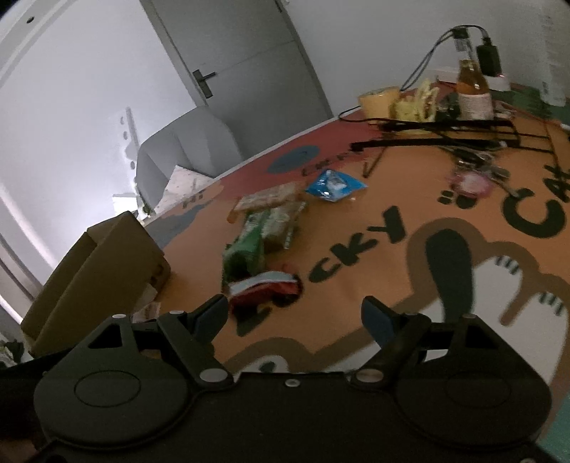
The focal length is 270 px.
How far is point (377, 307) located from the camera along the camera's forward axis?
108 millimetres

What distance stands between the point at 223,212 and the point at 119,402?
1.217 ft

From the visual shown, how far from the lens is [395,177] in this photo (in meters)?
0.28

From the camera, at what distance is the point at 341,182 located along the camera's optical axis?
27.1 centimetres

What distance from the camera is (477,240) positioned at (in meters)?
0.17

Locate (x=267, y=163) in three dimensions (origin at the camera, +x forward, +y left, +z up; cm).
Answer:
(47.8, 4.6, 13.2)

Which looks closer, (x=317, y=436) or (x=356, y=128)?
(x=317, y=436)

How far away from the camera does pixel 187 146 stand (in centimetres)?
103.4

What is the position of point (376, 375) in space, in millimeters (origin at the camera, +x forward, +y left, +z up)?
(55, -20, -34)

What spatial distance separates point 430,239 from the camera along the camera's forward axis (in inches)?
7.64

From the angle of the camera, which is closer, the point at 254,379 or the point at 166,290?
the point at 254,379

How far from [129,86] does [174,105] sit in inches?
15.88

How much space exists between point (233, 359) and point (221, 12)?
204.8 centimetres

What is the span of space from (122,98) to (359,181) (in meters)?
1.98

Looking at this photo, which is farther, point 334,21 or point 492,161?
point 334,21

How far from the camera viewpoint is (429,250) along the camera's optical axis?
18.7cm

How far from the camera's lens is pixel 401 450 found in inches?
1.28

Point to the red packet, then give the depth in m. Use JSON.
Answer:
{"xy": [263, 288], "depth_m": 0.210}
